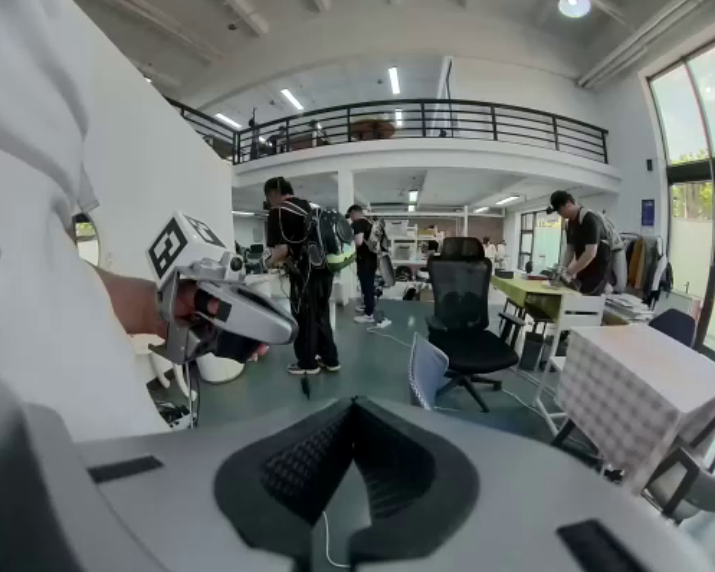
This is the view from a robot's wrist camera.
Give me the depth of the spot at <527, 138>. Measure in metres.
2.91 meters

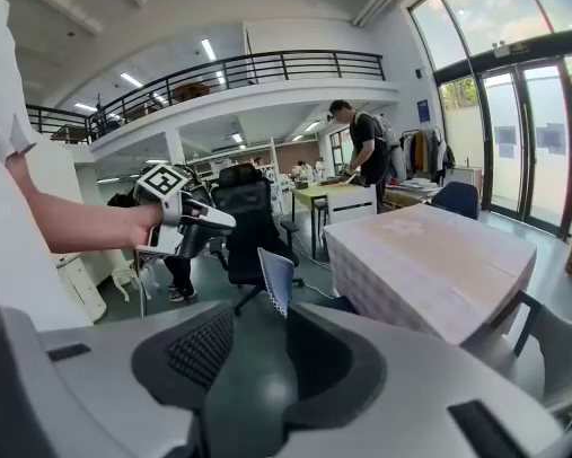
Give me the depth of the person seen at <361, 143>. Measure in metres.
1.64 meters

